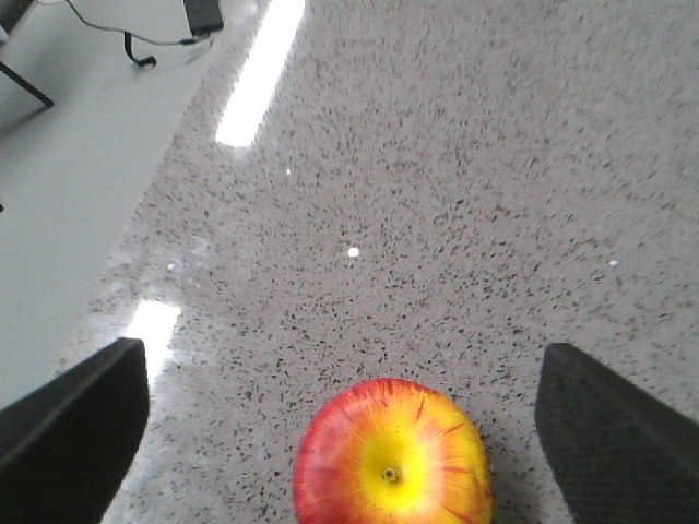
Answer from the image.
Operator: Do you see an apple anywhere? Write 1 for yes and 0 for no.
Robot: 1
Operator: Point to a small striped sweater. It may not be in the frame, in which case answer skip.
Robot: skip
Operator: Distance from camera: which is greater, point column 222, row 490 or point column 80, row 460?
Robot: point column 222, row 490
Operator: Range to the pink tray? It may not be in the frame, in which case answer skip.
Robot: skip
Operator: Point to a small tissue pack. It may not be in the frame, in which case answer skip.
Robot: skip
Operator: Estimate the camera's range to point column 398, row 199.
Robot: about 0.311 m
